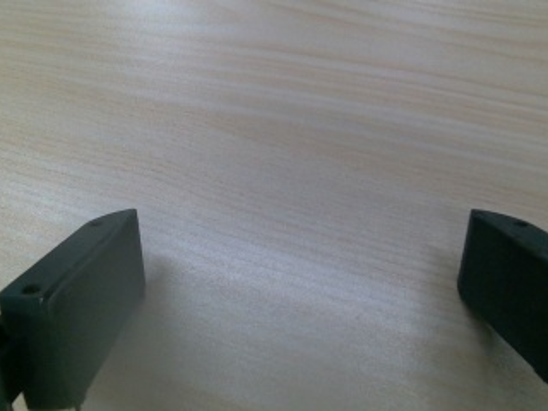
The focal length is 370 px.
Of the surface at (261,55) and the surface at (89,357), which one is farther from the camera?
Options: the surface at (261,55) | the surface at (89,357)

the surface at (261,55)

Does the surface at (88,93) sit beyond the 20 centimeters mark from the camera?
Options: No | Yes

No

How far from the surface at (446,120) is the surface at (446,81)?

1.9 centimeters

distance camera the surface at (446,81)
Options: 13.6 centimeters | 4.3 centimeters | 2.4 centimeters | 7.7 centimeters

13.6 centimeters

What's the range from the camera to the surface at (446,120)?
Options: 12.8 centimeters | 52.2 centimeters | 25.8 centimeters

12.8 centimeters

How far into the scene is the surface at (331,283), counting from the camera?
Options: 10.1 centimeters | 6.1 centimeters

10.1 centimeters

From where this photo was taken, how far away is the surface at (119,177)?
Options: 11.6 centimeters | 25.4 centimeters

11.6 centimeters

